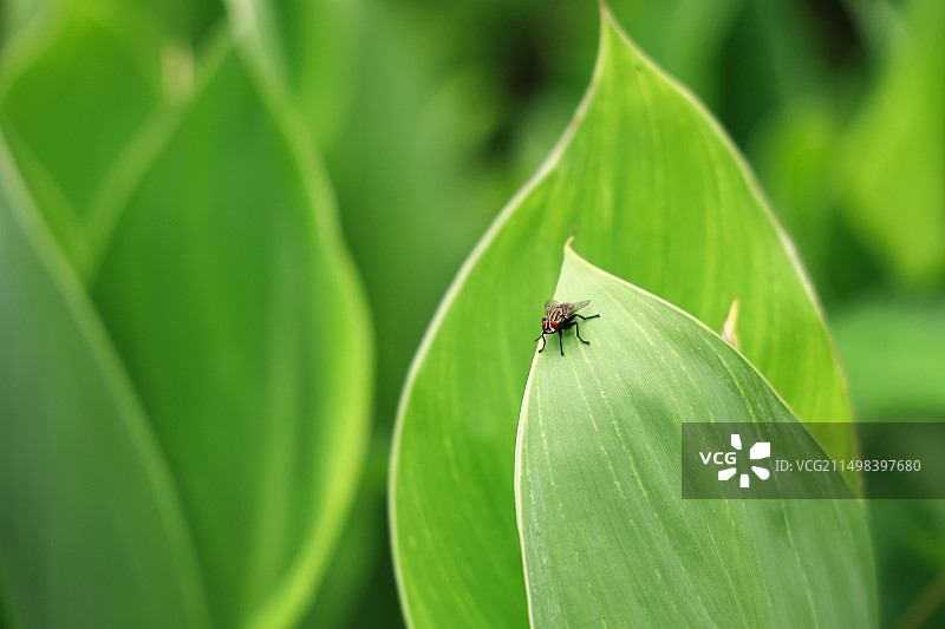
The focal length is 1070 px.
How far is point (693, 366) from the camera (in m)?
0.158
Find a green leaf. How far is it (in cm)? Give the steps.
Position in the image: (500, 292)
Edges: (401, 589), (722, 136)
Span in the image = sqrt((722 - 401)**2 + (589 - 136)**2) = 555 px
Real span ~ 10.4 cm
Distance from the camera = focal length * real span / span in the image = 1070 * 10.4 / 555 = 20.1 cm
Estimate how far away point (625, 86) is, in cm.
20.3
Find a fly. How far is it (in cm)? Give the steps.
Position in the image: (562, 321)
Edges: (535, 341), (590, 300)
Span in the image = sqrt((590 - 535)**2 + (341 - 300)**2) = 69 px
Real span ~ 1.1 cm
Distance from the camera = focal length * real span / span in the image = 1070 * 1.1 / 69 = 17.1 cm
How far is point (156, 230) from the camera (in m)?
0.270
